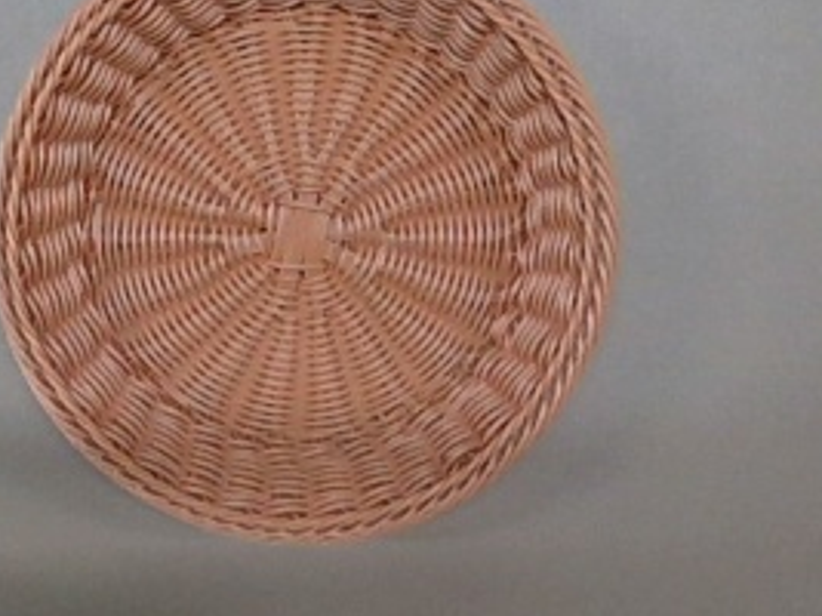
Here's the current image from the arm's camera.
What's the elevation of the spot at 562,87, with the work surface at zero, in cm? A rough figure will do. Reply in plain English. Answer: Its height is 6 cm.
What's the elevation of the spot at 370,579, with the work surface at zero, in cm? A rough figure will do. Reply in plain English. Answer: It's 0 cm up.
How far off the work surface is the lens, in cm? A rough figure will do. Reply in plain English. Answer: The camera is at 62 cm.
